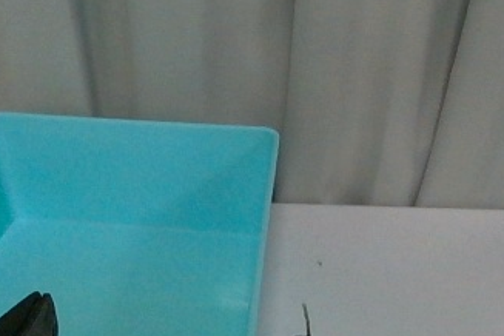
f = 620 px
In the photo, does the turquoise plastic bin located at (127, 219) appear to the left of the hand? yep
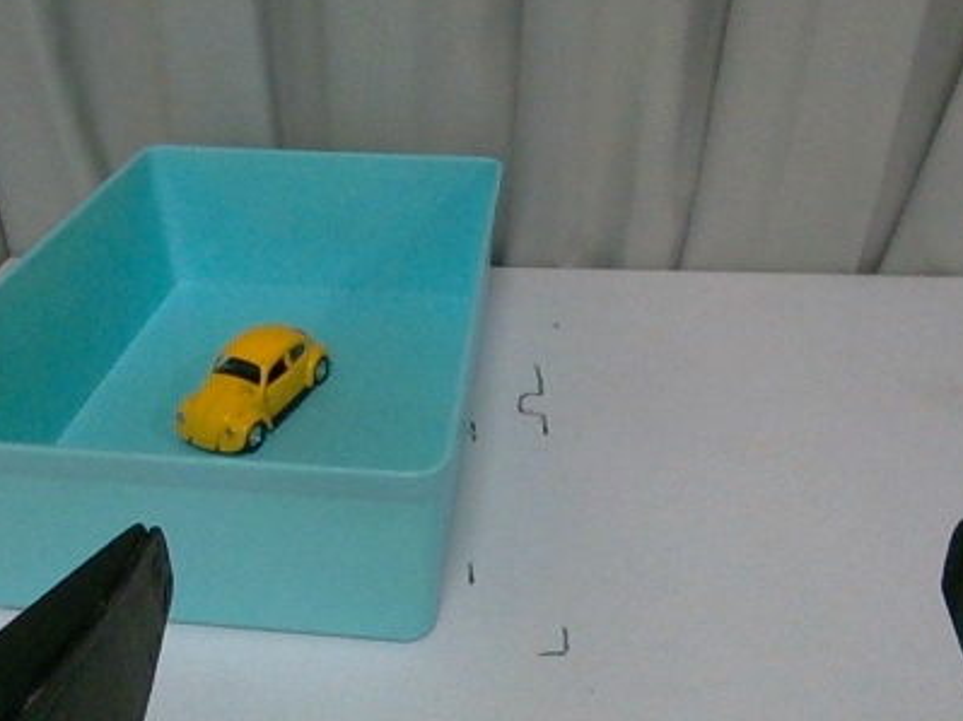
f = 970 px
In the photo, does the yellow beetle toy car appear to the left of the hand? yep
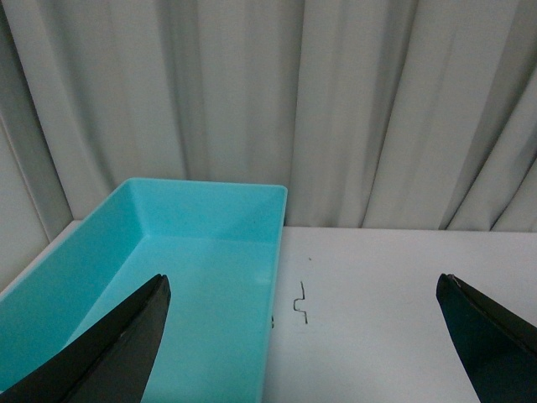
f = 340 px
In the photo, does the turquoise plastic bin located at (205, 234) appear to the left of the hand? yep
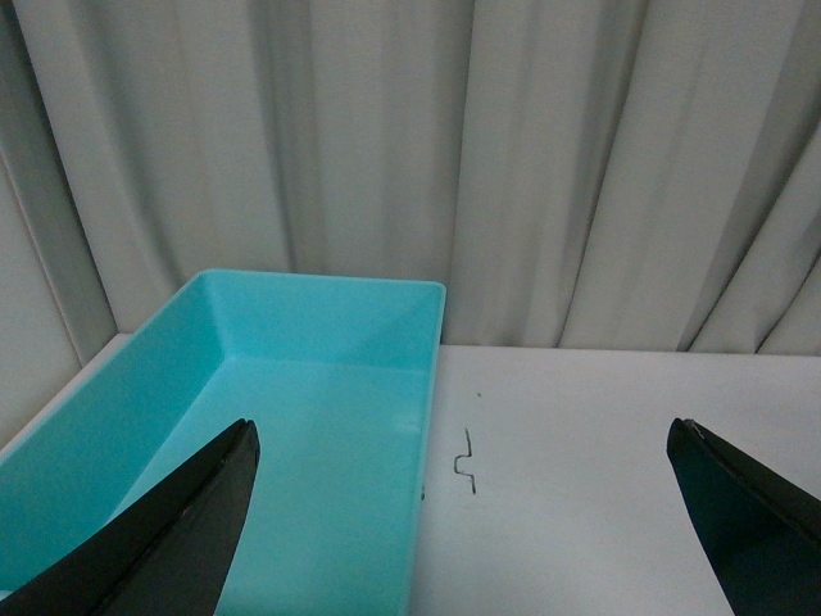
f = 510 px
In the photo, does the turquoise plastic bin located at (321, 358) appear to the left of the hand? yep
